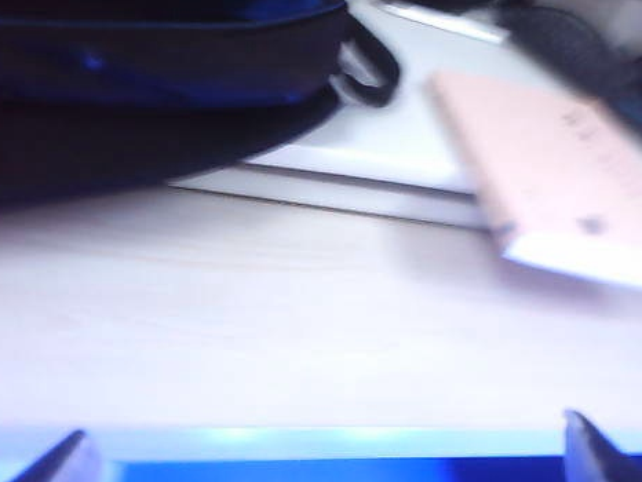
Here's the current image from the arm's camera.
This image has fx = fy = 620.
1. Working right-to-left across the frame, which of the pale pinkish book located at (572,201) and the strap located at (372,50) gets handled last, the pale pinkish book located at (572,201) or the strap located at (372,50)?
the strap
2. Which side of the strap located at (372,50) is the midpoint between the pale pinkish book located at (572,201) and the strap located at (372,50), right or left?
right
